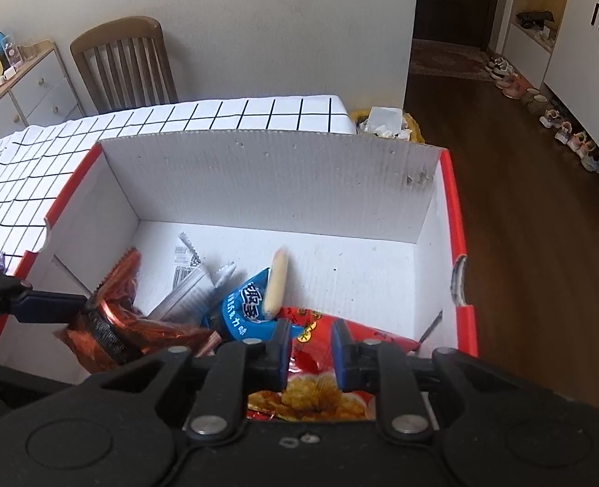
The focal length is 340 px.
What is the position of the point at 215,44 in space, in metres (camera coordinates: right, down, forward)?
(-0.275, -0.641, 0.945)

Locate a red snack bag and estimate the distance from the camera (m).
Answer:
(313, 388), 0.161 m

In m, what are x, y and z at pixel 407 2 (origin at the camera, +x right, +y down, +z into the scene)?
(0.319, -0.732, 0.803)

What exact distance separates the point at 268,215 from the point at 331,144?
0.09m

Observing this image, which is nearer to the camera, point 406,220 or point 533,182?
point 406,220

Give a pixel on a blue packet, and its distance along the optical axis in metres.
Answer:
(245, 306), 0.209 metres

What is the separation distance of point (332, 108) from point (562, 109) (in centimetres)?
198.3

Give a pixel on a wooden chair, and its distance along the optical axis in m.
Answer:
(126, 63), 0.939 m

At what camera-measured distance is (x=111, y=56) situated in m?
0.92

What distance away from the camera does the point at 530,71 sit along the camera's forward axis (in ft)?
5.56

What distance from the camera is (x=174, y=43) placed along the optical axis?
928 mm

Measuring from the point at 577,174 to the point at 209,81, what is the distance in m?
1.81

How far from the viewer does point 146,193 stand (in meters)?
0.28

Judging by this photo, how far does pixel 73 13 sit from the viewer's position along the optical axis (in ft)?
2.51

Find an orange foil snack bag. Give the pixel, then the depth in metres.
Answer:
(134, 328), 0.148 metres

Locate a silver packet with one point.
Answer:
[190,279]

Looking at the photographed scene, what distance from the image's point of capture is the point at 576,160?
1.39m

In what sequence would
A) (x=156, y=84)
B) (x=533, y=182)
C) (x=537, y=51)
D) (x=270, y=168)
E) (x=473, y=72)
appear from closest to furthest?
(x=270, y=168) < (x=156, y=84) < (x=533, y=182) < (x=537, y=51) < (x=473, y=72)

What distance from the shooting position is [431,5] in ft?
6.31

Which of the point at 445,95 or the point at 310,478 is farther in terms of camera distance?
the point at 445,95

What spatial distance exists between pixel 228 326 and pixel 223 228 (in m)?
0.12

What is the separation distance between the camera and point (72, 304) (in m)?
0.15

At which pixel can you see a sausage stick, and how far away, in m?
[274, 282], 0.233 m
